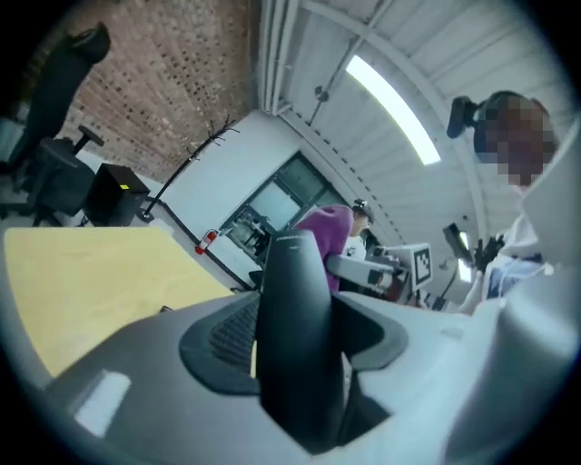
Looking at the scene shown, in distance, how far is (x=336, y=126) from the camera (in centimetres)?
186.1

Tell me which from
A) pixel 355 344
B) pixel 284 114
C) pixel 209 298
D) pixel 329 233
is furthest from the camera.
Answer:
pixel 284 114

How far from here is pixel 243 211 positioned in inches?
97.69

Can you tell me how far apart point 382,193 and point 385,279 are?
2.70 m

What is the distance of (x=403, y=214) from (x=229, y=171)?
10.788ft

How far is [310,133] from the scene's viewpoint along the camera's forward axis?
2.27 metres

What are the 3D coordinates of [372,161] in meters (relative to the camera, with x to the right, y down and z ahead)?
(1.282, -1.055, 1.891)

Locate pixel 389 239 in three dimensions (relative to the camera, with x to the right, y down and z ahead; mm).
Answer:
(2148, 274, 2652)

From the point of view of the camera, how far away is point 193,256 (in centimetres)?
181.6

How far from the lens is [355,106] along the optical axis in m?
1.36

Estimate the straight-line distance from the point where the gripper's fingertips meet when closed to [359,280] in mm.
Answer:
90

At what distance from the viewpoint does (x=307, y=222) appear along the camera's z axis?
0.18 meters

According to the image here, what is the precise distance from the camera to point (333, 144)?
2.23 metres

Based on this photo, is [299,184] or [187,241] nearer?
[187,241]

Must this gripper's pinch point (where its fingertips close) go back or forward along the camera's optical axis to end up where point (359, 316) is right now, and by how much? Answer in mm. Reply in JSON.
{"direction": "back", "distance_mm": 46}

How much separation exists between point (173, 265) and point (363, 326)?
1.936 ft

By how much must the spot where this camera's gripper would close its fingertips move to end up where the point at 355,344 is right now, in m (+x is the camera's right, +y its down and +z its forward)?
(0.030, 0.017, -0.047)

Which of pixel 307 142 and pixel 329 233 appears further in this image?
pixel 307 142

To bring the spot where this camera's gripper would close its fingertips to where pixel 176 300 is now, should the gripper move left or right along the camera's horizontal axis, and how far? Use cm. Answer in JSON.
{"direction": "left", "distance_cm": 34.2}

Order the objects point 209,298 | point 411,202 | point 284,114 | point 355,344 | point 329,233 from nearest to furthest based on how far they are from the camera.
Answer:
1. point 355,344
2. point 329,233
3. point 209,298
4. point 411,202
5. point 284,114

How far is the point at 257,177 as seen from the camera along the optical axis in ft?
7.54

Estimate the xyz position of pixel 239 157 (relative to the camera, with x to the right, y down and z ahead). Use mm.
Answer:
(-945, -1233, 2193)

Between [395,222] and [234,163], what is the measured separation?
3.35 meters

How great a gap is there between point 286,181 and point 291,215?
701 millimetres

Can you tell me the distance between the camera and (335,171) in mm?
2397

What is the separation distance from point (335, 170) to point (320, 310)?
2.68 meters

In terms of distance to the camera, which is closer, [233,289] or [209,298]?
[209,298]
